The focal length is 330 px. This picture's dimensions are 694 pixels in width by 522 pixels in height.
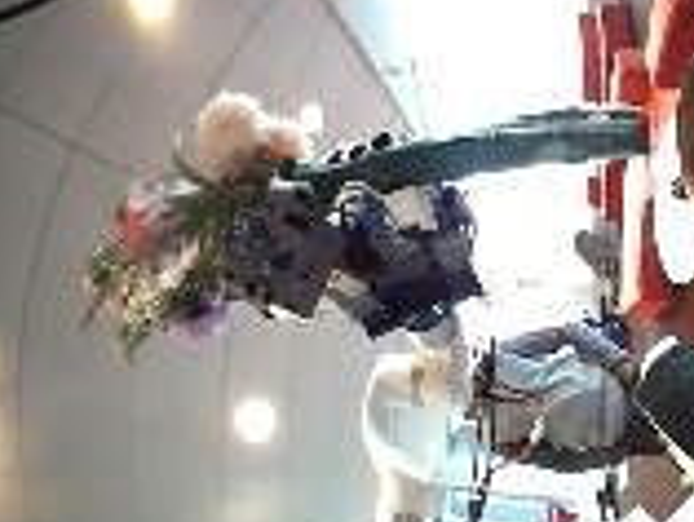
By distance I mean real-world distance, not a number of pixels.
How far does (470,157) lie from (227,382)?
6.548ft

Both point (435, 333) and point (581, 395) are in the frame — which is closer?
point (435, 333)

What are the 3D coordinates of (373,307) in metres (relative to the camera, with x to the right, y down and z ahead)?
(0.028, 0.051, 0.375)

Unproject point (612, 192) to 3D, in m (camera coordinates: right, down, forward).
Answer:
(2.998, -0.976, 3.121)

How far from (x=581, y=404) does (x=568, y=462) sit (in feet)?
0.713

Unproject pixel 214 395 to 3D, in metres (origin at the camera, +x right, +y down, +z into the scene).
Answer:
(-0.774, 0.697, 1.795)

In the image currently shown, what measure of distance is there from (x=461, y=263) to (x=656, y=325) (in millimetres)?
3382

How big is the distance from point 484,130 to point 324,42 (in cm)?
336.7

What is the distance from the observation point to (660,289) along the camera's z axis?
72.60 inches

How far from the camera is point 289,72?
2574 mm

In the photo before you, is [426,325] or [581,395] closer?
[426,325]

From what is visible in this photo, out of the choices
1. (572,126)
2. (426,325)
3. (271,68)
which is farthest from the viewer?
(271,68)

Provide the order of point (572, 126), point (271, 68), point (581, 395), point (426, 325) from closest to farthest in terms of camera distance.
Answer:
1. point (572, 126)
2. point (426, 325)
3. point (581, 395)
4. point (271, 68)

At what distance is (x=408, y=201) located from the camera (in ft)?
0.811

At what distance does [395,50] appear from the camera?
13.585 feet

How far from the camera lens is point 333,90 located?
10.025 ft

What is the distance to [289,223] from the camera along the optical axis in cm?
24.4

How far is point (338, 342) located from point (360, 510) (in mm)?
1653

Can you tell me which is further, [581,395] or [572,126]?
[581,395]

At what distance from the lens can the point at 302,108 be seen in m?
2.708

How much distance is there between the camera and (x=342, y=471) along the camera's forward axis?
8.451ft

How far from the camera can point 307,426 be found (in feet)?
7.709

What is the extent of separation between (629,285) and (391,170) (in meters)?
3.007
